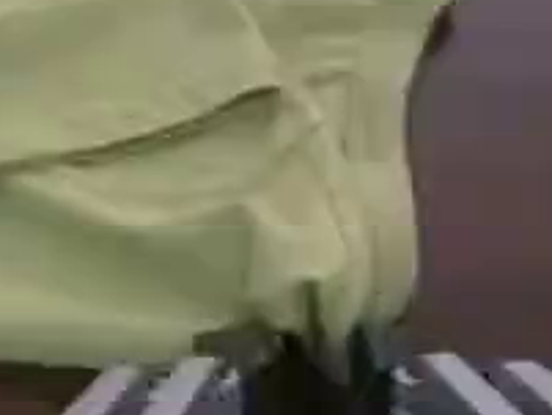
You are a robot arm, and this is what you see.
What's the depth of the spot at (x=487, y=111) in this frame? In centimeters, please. 30.4 cm
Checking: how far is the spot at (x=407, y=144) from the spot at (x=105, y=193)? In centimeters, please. 10.1 cm
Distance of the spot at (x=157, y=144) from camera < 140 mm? no
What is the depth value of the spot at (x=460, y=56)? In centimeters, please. 31.8 cm
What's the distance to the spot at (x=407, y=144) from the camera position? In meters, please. 0.295 m
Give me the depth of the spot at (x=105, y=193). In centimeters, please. 25.7 cm
